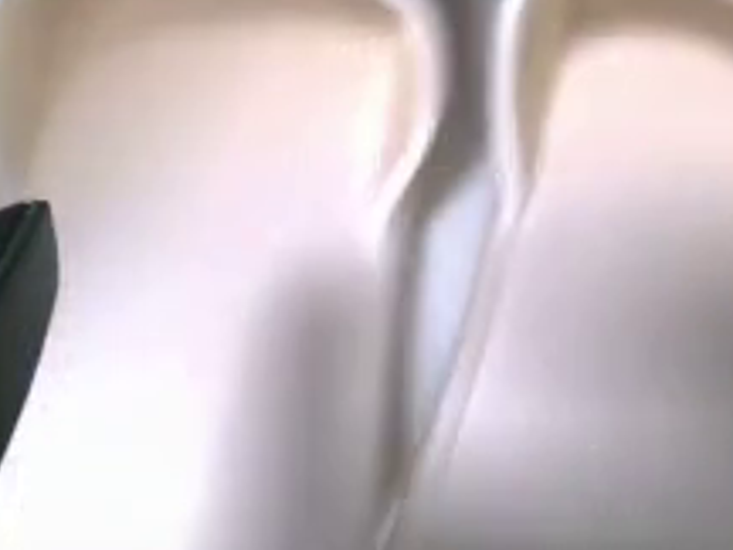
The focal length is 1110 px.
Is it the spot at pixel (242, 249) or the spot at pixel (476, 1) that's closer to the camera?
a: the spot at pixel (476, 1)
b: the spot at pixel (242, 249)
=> b
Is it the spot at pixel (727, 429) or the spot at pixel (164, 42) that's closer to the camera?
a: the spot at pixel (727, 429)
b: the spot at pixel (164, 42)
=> a
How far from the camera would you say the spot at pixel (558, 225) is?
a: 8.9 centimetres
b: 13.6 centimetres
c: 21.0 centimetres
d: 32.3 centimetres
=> c
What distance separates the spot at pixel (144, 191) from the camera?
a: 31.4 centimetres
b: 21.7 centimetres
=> b
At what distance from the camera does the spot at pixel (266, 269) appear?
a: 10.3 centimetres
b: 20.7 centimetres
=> b
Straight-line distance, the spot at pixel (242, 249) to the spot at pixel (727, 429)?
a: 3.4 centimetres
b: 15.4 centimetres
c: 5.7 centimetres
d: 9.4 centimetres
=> d
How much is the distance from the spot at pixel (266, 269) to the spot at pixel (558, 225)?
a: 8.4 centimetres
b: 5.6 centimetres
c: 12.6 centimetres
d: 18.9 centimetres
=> b
